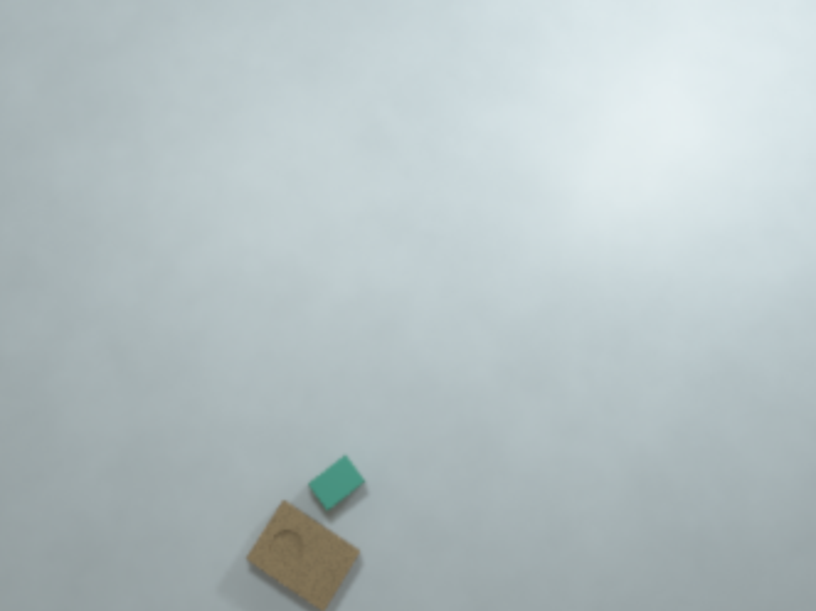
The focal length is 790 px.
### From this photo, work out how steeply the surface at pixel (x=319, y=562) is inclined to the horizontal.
About 0°.

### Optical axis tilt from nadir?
About 14°.

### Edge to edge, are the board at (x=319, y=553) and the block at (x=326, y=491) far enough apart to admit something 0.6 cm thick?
Yes.

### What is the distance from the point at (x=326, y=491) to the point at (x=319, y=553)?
About 4.7 cm.

